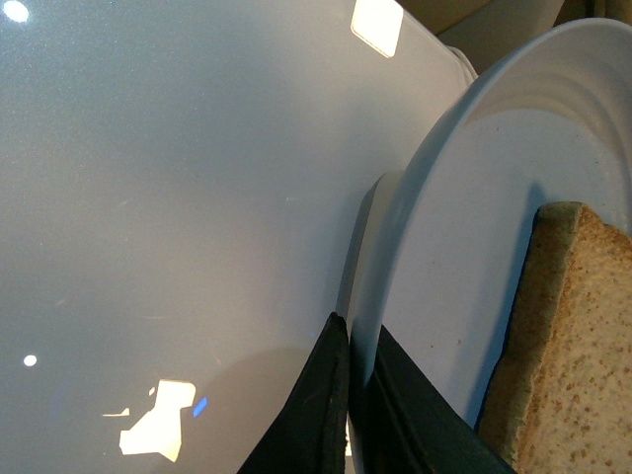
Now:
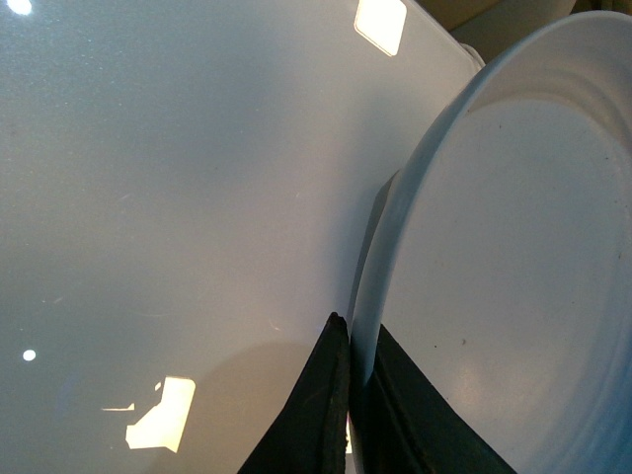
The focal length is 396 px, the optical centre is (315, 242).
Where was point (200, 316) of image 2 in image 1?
[194, 321]
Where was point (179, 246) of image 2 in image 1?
[171, 252]
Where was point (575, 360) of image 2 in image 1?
hidden
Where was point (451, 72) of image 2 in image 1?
[444, 75]
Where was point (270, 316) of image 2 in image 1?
[263, 320]
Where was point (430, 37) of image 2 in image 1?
[421, 40]
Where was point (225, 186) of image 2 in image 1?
[217, 192]
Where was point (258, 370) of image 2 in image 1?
[252, 374]
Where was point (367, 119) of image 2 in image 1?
[359, 124]
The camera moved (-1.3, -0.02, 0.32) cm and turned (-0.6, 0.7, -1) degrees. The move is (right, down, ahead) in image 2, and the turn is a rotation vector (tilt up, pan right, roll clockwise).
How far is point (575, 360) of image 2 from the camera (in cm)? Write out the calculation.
Match in image 1: hidden, so can't triangulate
Estimated depth ≈ 17.2 cm
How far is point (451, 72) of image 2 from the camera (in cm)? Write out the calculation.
Match in image 1: (444, 75)
Lens distortion: small
Corrected for the turn = (444, 75) rotated by (0.6, -0.7, 1) degrees = (442, 73)
Parallax in x = 442 - 451 = -9 px, too small to triangulate
Estimated depth ≈ 58.4 cm
